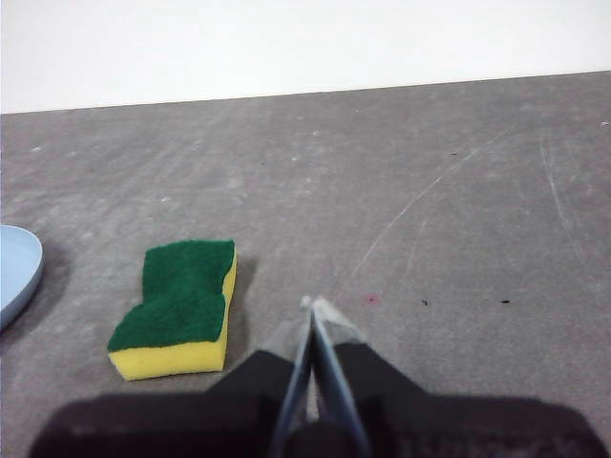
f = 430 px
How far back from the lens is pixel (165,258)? 318 millimeters
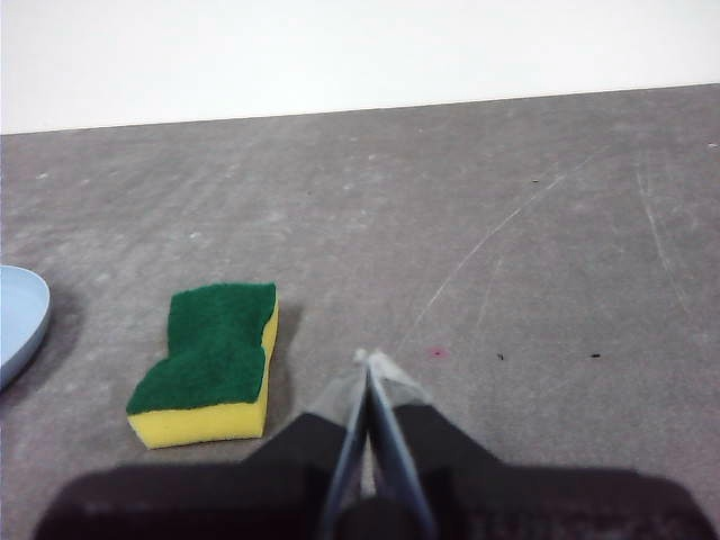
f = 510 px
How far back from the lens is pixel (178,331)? 305 millimeters
